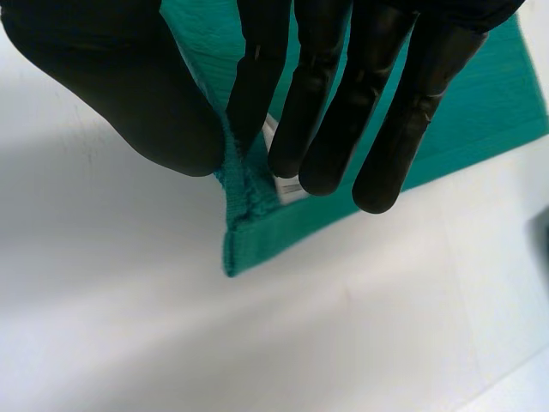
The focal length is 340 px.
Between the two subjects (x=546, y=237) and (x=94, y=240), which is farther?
(x=546, y=237)

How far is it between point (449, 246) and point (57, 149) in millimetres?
299

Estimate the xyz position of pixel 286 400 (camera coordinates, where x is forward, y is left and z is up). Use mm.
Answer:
(232, -11, -136)

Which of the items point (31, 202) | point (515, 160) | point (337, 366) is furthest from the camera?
point (515, 160)

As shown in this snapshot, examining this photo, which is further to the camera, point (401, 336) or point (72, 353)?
point (401, 336)

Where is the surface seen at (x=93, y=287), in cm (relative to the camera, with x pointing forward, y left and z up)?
(19.8, 10.5, -5.0)

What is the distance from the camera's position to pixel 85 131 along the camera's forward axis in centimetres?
20.1

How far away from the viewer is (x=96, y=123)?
203 millimetres

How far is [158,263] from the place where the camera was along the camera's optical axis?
8.24 inches

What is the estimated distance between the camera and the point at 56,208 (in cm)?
19.4

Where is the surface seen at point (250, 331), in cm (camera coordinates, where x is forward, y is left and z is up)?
(22.5, 1.4, -8.6)

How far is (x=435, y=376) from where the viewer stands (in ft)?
0.893

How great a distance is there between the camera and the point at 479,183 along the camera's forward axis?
304 mm

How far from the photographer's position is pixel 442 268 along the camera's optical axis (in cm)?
28.1

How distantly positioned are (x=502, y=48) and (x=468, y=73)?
5.5cm

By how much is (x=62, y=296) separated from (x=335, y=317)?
6.99 inches

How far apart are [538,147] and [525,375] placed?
8.55 inches

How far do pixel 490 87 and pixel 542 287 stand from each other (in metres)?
0.195

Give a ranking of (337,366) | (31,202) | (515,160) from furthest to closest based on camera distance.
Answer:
1. (515,160)
2. (337,366)
3. (31,202)

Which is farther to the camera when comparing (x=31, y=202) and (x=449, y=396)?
(x=449, y=396)

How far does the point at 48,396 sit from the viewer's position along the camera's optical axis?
0.192 metres

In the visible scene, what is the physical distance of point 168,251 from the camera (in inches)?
8.33

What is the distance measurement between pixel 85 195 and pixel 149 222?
0.131 feet
